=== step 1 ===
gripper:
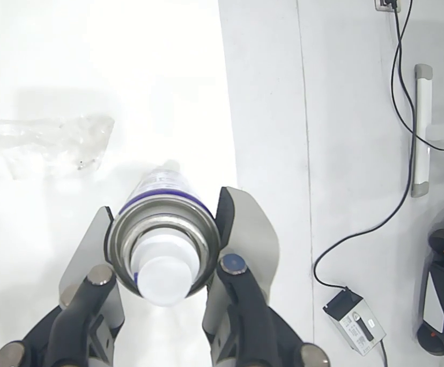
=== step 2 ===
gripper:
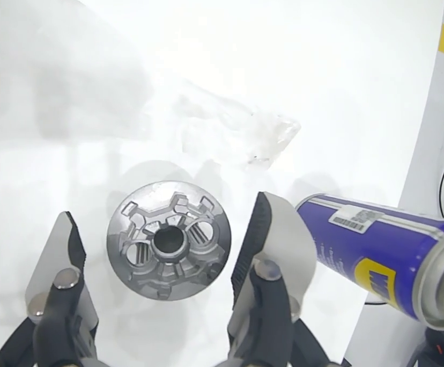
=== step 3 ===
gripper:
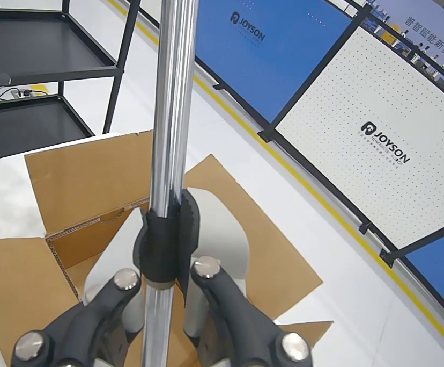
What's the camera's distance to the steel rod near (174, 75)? 10.8 cm.
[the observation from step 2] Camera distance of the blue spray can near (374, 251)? 13.0 cm.
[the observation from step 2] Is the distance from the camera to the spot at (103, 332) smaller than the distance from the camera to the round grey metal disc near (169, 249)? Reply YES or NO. NO.
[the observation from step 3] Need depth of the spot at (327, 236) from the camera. 200.5 cm.
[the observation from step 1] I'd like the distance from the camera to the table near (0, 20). 14.0 cm.
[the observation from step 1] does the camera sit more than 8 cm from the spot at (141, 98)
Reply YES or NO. YES.
